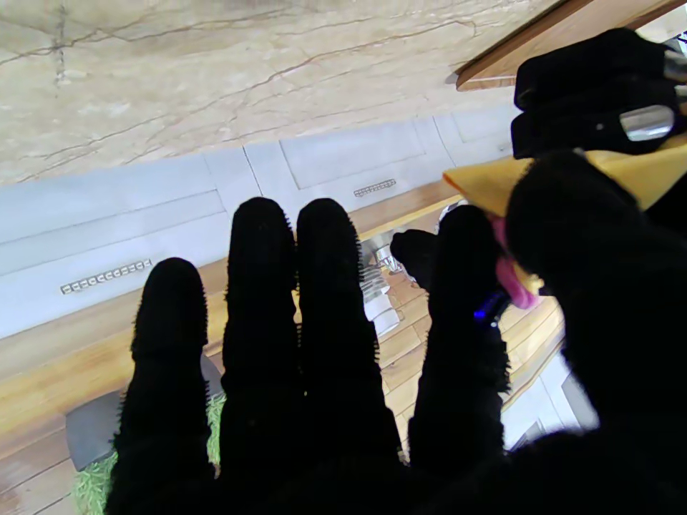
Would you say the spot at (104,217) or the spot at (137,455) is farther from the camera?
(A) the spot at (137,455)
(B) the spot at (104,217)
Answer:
(B)
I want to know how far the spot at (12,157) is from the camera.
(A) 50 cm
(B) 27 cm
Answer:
(B)
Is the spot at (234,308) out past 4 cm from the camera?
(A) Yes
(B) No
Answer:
(A)
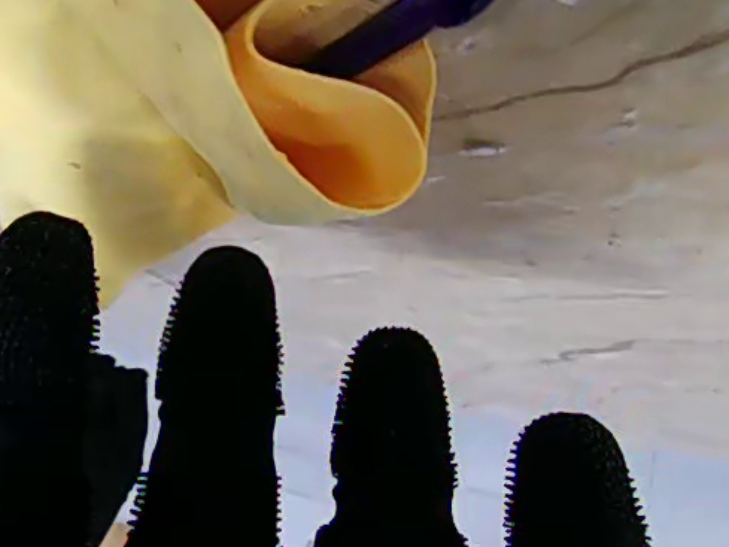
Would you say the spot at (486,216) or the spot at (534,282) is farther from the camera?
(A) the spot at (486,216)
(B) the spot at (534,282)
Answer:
(B)
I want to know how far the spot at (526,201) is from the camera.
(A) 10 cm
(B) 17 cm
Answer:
(B)
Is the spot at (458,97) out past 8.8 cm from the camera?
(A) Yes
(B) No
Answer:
(A)
